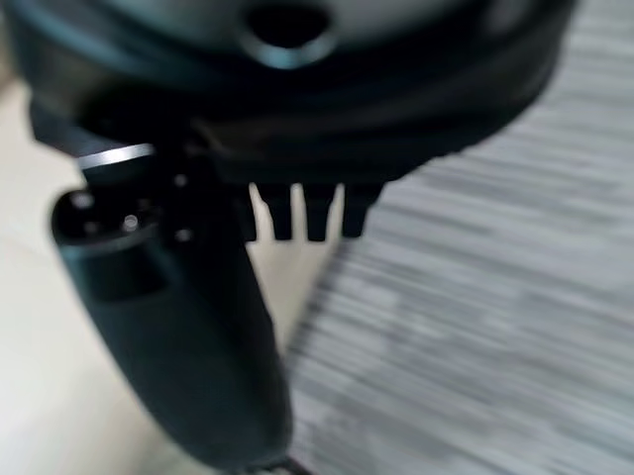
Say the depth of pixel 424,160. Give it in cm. 6.5
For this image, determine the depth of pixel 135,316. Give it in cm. 5.8
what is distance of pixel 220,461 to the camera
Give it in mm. 86
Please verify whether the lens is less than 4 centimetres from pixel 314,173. No
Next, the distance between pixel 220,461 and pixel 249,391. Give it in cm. 3.0
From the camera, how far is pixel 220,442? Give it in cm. 8.3
